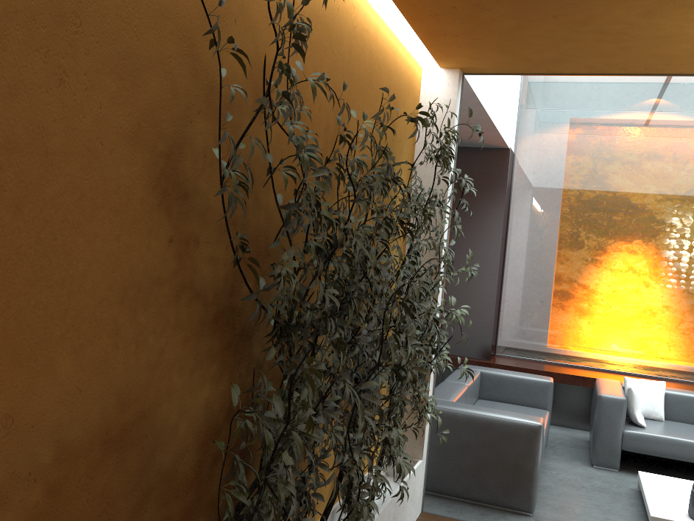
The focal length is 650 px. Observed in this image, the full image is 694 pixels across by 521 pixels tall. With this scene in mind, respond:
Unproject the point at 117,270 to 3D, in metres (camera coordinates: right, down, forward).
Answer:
(-0.59, 0.02, 1.68)

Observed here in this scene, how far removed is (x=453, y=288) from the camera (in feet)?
24.5

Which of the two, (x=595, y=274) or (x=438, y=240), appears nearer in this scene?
(x=438, y=240)

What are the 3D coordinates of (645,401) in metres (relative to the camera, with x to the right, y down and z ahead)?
(2.80, 1.33, 6.10)

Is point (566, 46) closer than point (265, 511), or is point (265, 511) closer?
point (265, 511)

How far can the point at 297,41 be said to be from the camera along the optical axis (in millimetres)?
1949

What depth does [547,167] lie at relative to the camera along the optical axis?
7.59m

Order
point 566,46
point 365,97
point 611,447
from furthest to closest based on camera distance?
point 611,447
point 566,46
point 365,97

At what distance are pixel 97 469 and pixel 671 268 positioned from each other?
6912 millimetres

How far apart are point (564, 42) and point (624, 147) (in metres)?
4.21

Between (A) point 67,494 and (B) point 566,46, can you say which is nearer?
(A) point 67,494

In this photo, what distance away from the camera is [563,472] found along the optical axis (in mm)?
5566

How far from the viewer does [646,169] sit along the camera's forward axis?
723cm

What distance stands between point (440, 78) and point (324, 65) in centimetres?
171

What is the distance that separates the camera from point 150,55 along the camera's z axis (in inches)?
67.7

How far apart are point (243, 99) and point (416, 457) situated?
2966 millimetres

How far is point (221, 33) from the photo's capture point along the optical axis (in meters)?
2.03

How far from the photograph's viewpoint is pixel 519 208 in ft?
25.2

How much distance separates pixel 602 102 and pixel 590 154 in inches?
23.5

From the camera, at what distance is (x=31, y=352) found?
144 cm

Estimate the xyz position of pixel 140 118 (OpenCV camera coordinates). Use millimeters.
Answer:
(-536, -370, 1708)

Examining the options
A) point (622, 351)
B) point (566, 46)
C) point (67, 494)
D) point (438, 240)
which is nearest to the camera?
point (67, 494)

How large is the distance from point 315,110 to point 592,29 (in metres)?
1.60
